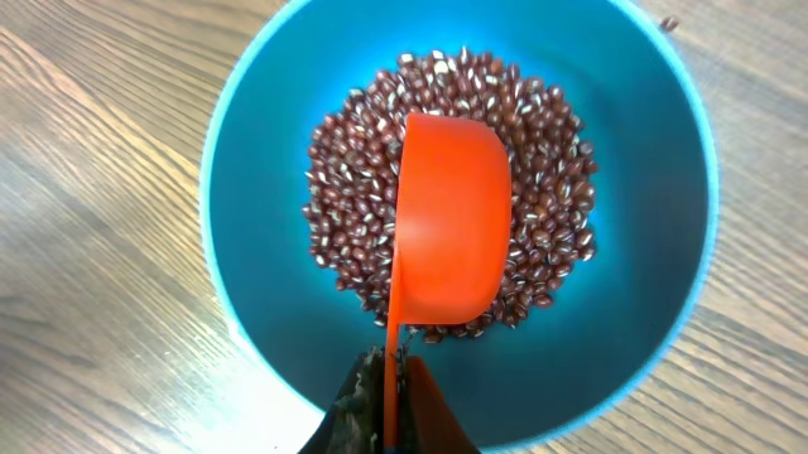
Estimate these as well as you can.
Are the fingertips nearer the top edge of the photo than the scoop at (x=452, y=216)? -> no
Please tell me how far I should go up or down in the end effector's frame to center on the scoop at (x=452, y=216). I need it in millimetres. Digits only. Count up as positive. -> 33
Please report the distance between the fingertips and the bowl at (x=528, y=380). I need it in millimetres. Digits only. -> 82
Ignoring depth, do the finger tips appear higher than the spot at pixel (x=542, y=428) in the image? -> yes
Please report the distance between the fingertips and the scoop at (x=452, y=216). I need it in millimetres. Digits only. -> 39
